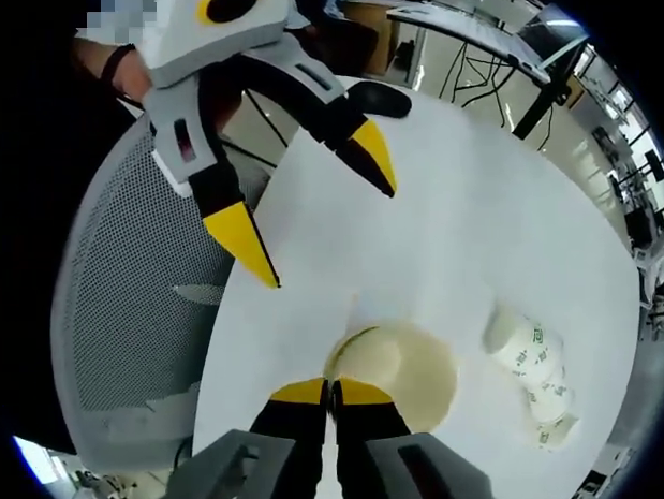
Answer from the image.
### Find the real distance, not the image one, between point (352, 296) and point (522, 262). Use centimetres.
23.2

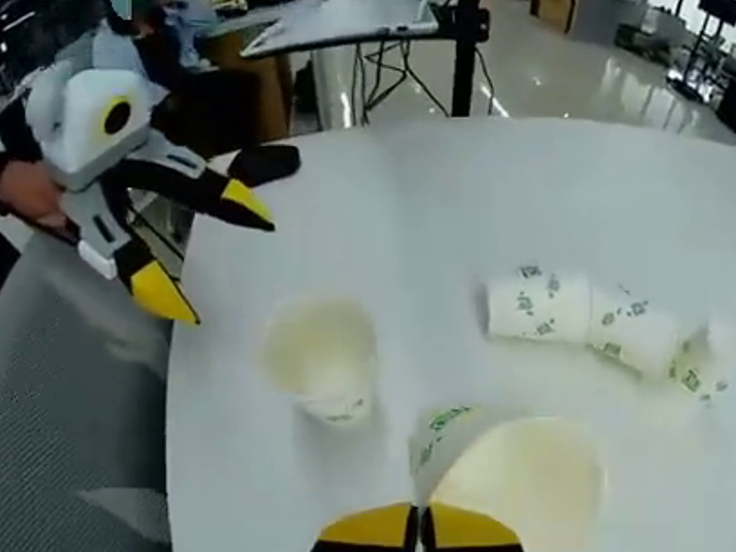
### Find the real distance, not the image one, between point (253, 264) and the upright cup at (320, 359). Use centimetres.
20.2

